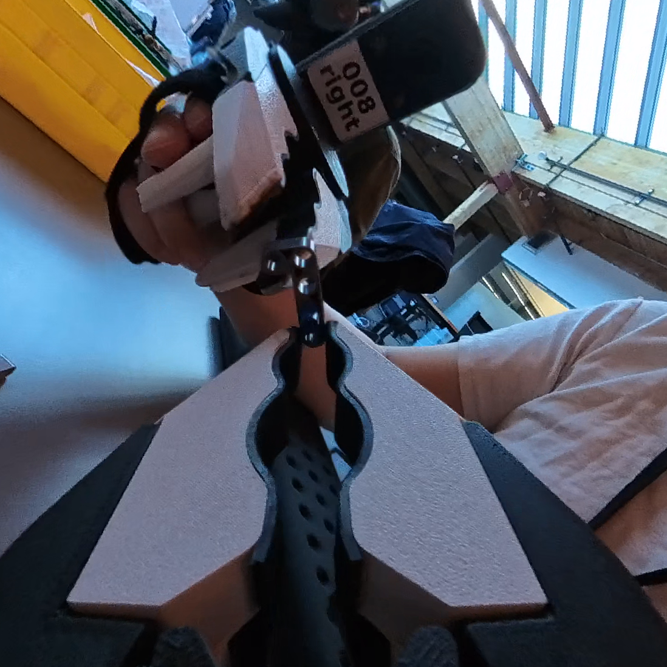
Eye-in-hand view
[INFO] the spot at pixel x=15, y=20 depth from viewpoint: 0.423 m
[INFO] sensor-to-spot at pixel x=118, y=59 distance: 0.448 m
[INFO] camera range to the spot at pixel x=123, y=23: 1.326 m
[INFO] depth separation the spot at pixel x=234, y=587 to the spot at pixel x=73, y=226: 0.309 m
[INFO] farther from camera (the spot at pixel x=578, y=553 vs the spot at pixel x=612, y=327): the spot at pixel x=612, y=327
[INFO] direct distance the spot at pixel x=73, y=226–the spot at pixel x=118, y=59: 0.174 m
